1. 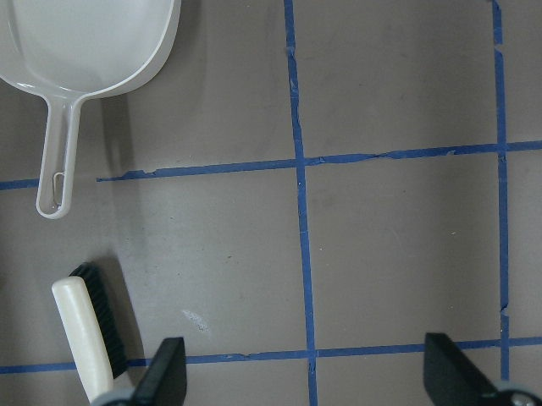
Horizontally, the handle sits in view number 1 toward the left.
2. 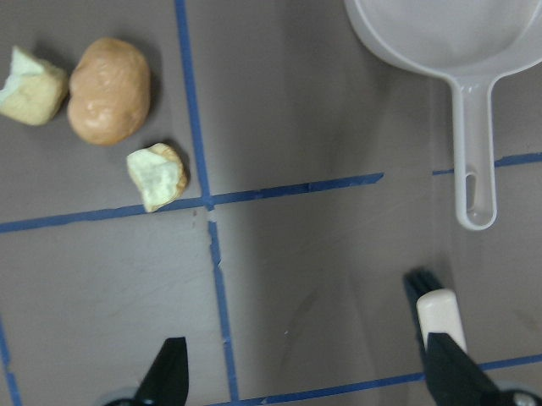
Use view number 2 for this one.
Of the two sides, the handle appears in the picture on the right.
